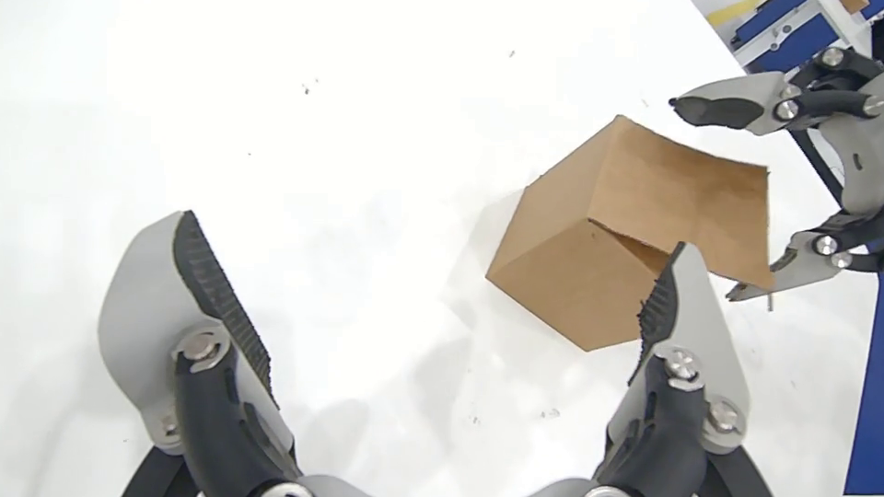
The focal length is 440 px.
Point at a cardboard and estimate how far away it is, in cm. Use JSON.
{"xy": [585, 248], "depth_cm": 20.1}
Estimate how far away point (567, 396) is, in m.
0.242
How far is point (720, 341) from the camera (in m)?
0.090
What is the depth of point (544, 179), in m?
0.260
